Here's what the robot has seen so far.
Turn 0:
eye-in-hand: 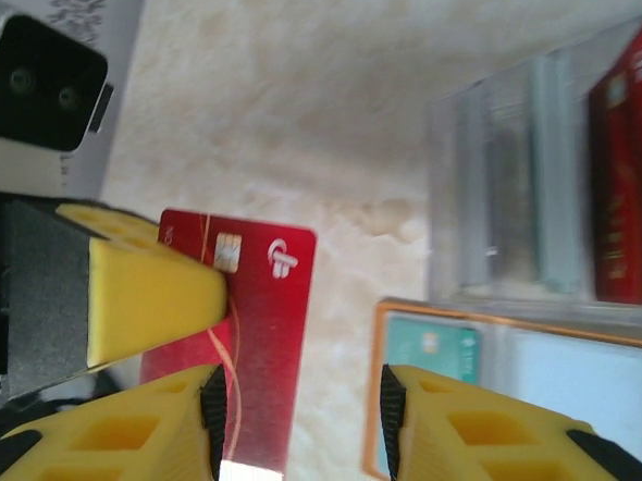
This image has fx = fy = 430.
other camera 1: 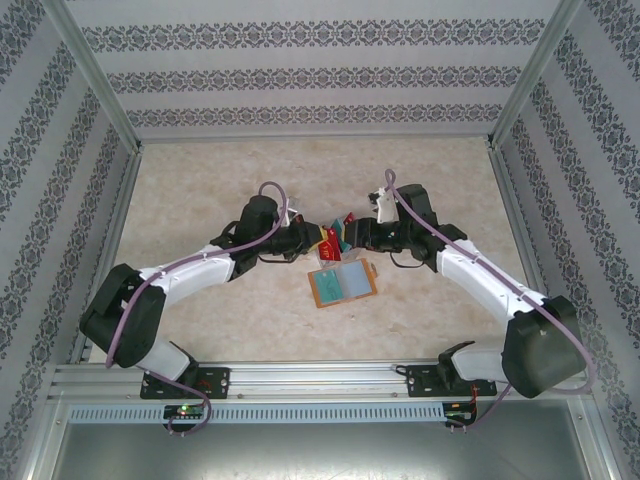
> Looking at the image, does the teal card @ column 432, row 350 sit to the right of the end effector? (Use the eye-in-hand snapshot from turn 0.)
yes
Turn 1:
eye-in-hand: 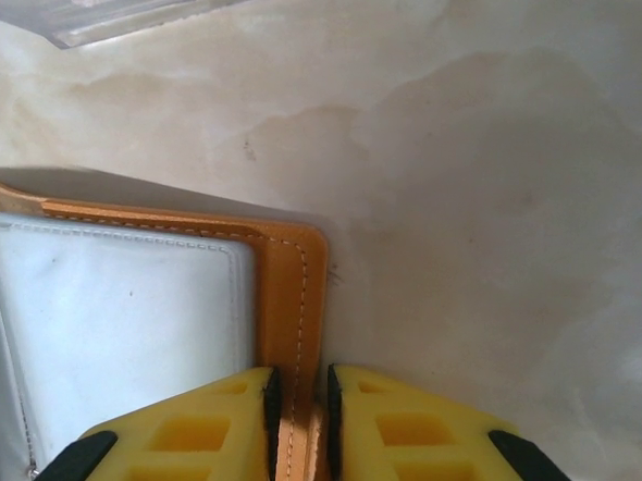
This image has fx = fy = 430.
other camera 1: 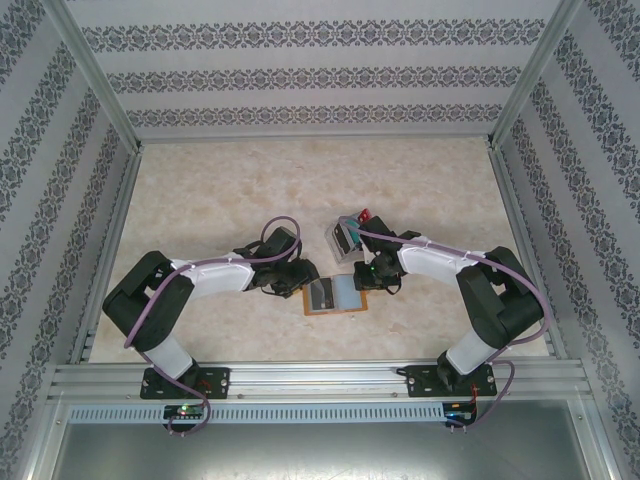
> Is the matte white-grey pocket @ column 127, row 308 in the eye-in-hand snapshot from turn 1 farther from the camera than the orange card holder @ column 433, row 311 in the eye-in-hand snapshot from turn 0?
no
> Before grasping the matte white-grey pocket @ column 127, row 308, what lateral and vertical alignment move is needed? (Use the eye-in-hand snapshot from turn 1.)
left 3.9 cm / up 1.5 cm
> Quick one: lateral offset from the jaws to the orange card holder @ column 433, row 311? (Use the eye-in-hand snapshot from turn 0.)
right 7.6 cm
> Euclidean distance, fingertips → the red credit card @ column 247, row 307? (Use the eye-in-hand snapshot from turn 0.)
4.1 cm
